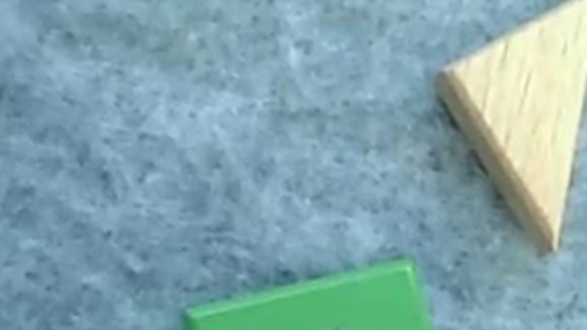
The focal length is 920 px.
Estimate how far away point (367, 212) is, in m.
0.150
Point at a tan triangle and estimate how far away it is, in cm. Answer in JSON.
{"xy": [516, 94], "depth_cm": 14.9}
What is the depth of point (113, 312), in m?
0.138
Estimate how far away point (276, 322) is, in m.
0.136
